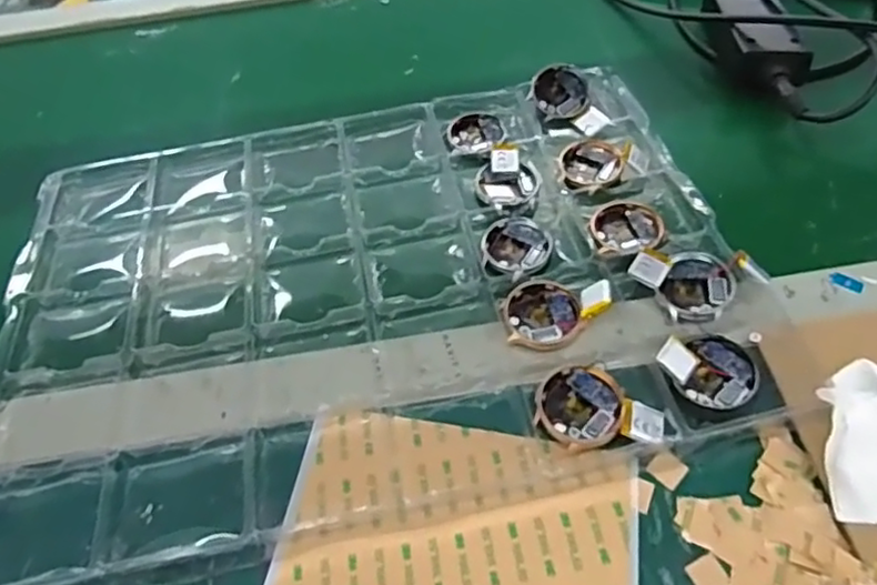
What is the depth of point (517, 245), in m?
0.438
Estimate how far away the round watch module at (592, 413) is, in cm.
35.4
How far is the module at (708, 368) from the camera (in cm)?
35.9
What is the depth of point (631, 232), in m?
0.435
